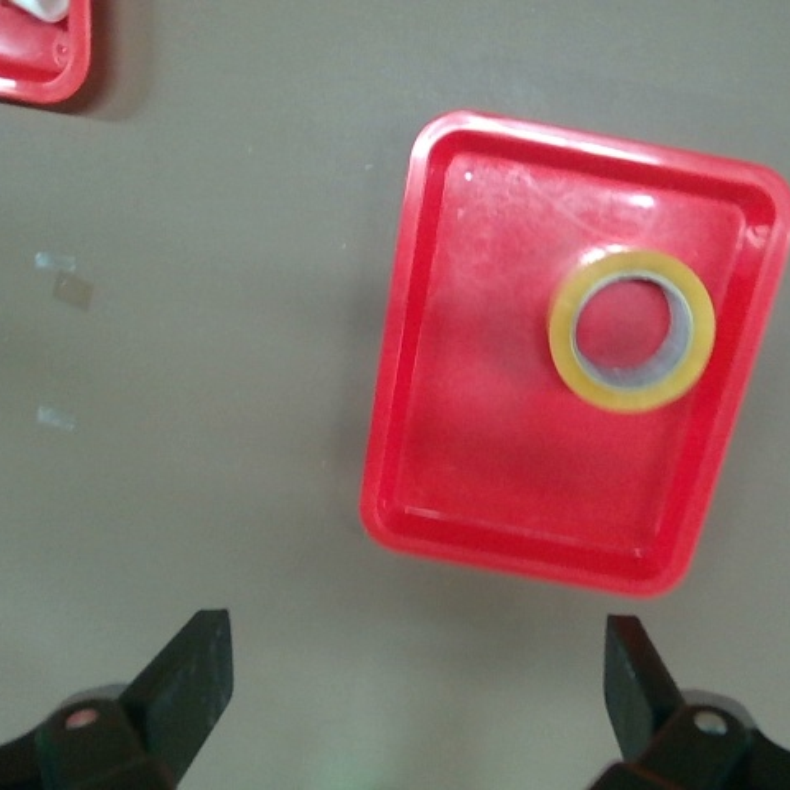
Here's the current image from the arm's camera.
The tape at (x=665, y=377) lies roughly 337 millimetres from the fingertips.
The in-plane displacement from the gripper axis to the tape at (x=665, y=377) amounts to 156 millimetres right and 40 millimetres up.
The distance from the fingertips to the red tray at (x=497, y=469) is 359 millimetres.
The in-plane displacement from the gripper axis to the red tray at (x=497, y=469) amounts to 40 millimetres right and 40 millimetres down.
